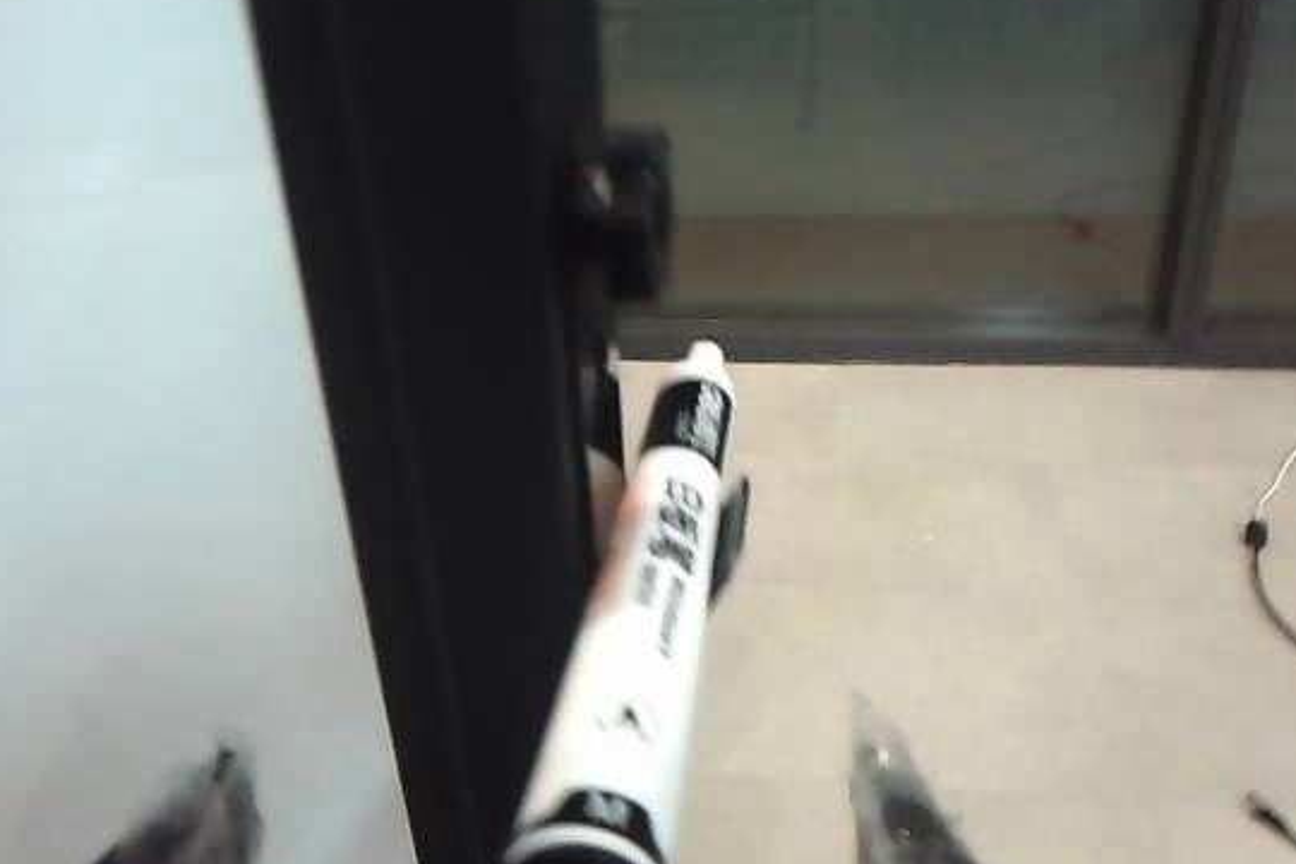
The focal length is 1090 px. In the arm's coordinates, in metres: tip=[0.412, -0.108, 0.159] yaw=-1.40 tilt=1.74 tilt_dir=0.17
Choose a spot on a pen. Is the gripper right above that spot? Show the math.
Pen: pixel (637, 649)
Spot straight below the gripper: (558, 854)
Error right in the image ~ 0.007 m
Error up in the image ~ 0.027 m
Image right, in the arm's axes = (cos(yaw), sin(yaw)) = (cos(-1.40), sin(-1.40)) = (0.170, -0.985)
Image up, in the arm's axes = (-sin(yaw), cos(yaw)) = (0.985, 0.170)
Move = error right * image right + error up * image up = 0.007 * (0.170, -0.985) + 0.027 * (0.985, 0.170) = (0.028, -0.002) m
Target = tip + move = (0.412, -0.108) + (0.028, -0.002) = (0.440, -0.110) m
Length of the move = sqrt(0.028**2 + (-0.002)**2) = 0.028 m
Lined up (within 0.02 m)? 0.028 >= 0.02, so no
